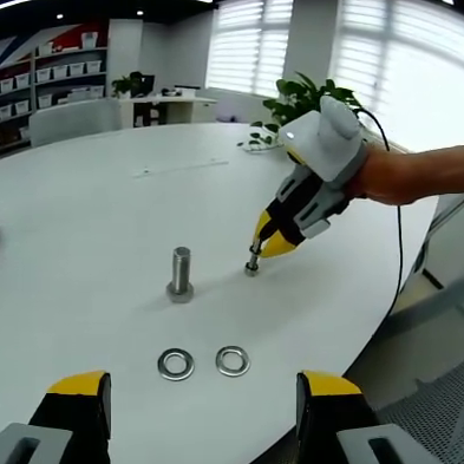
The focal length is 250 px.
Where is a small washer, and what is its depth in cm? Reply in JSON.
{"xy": [175, 376], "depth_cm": 22.9}
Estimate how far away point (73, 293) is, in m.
0.294
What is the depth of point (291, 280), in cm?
34.5
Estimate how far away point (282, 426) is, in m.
0.194
